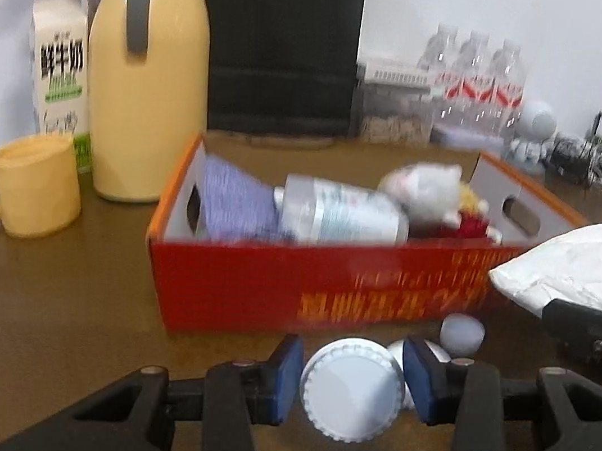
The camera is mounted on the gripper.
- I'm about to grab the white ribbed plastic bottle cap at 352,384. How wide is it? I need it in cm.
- Just about 3.5 cm.
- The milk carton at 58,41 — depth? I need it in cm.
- It's 36.9 cm away.
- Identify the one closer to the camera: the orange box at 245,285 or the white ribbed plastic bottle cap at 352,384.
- The white ribbed plastic bottle cap is the nearer one.
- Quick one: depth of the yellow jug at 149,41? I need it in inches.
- 13.0 in, roughly.
